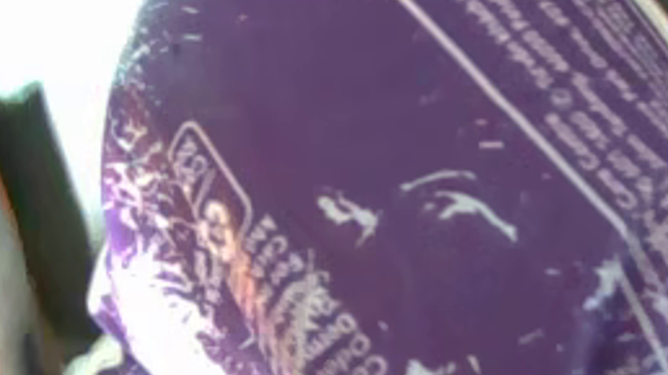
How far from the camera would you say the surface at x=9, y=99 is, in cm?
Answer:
13.4cm
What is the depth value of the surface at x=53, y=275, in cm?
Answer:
14.7cm
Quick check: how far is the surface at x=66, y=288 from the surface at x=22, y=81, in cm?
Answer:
3.6cm
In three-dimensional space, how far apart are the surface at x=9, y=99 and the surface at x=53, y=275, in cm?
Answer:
3.0cm
